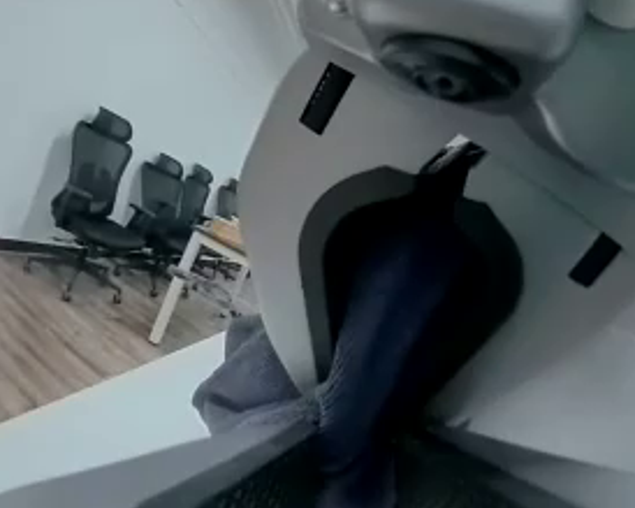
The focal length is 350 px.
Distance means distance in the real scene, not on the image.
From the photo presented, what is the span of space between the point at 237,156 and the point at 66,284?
2.625 m

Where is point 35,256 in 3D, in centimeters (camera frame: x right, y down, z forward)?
(-198.4, 1.0, 216.8)

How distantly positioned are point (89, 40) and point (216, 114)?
1.656 meters

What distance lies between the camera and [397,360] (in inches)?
3.90

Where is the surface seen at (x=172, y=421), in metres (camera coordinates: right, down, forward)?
(-0.141, 0.158, 0.310)

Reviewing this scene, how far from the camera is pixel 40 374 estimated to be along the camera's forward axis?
49.37 inches

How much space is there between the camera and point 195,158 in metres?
3.539

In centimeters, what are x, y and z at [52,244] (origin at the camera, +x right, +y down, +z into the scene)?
(-197.9, -7.3, 233.9)

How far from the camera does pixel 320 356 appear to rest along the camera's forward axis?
0.124 metres

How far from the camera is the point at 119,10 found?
1.969 metres

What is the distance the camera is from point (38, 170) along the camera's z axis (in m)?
2.021

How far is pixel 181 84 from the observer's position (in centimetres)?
285.7

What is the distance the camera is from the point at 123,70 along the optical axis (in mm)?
2273

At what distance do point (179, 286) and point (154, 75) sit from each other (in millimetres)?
1774

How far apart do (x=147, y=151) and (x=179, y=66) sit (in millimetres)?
777

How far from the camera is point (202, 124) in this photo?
3.364 meters
